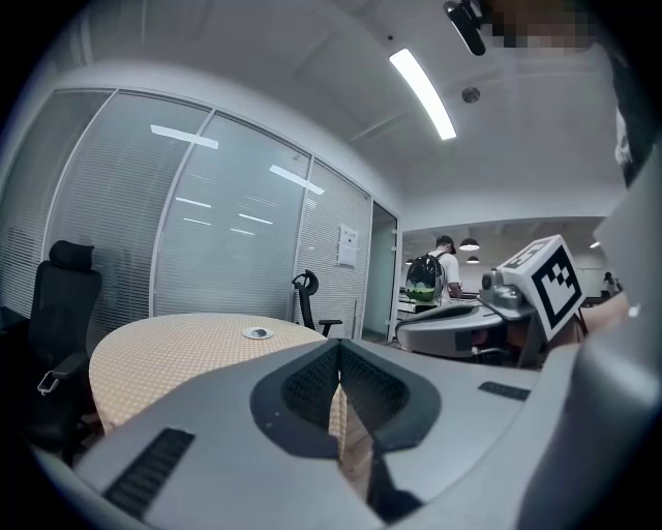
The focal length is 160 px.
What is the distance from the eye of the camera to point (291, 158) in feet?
4.49

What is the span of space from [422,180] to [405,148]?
0.70 meters

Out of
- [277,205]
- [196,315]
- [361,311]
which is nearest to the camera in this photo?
[196,315]

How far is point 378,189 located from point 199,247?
2.48 meters

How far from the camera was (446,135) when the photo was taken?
130.3 centimetres

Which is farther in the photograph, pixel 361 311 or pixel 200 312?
pixel 361 311

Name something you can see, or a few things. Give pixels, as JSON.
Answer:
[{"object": "backpack", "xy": [426, 278]}]

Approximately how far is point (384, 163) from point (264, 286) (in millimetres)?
2879

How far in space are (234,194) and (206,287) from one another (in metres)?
0.74

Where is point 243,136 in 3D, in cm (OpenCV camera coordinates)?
(-78.7, -112.8, 104.0)

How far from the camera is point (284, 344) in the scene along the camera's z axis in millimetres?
657

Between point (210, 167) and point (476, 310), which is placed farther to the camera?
point (210, 167)

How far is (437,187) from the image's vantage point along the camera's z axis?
2434 mm

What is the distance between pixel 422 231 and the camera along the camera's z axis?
2.69 metres

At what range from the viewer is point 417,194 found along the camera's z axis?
8.891 feet

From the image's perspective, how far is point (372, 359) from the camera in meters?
0.07

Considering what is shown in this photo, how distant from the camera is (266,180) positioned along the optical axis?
3.995 ft

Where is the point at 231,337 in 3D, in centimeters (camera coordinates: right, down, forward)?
(-46.1, 33.8, 59.9)
